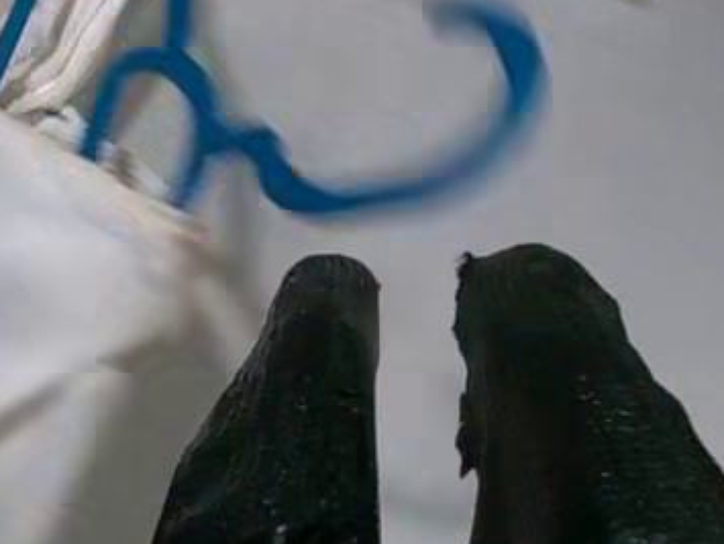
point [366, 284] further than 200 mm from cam no
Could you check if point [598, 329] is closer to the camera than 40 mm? no
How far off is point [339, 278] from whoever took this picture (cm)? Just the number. 9.4
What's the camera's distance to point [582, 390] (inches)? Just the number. 2.8
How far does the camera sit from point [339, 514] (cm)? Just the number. 6.2
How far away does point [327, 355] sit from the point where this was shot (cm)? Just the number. 7.7
